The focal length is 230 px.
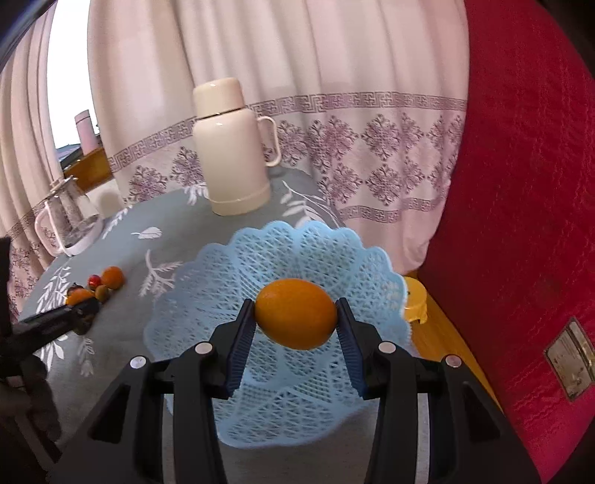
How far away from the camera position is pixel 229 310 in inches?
8.99

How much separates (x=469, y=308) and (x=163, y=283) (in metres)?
1.054

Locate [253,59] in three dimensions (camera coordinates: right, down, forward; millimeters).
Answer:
(-110, -488, 448)

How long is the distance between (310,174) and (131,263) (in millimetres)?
536

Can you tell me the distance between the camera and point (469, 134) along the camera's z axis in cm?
63.7

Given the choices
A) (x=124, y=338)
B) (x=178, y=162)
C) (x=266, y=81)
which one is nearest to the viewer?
(x=124, y=338)

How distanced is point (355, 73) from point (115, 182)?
829 mm

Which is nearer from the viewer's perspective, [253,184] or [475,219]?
[253,184]

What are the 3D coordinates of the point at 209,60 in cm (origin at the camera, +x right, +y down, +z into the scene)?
(-22.9, -49.0, 42.9)

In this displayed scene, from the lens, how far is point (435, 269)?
93.9 centimetres

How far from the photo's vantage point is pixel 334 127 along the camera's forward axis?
2.057 feet

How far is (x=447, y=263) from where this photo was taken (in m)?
0.862

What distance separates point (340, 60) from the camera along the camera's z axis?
496mm

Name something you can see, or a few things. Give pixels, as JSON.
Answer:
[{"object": "pale blue lace-pattern plastic basket", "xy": [208, 283]}]

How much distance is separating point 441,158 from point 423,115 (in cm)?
18.4

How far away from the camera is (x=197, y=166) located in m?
0.578

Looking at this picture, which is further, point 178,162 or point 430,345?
point 430,345

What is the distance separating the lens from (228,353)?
7.4 centimetres
